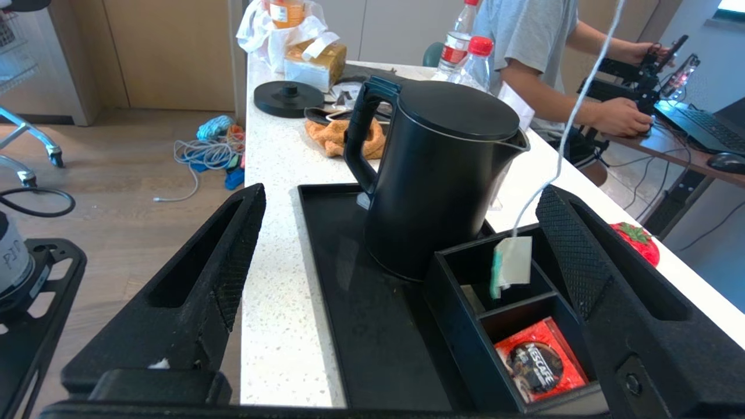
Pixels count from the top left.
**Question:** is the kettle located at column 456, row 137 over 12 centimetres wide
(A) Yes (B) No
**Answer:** A

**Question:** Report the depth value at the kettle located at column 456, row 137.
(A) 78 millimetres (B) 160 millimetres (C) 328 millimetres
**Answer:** C

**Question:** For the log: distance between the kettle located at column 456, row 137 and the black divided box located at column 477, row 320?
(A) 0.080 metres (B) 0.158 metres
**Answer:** B

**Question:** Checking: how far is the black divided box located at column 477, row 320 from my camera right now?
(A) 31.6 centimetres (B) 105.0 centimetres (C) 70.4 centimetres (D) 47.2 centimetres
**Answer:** A

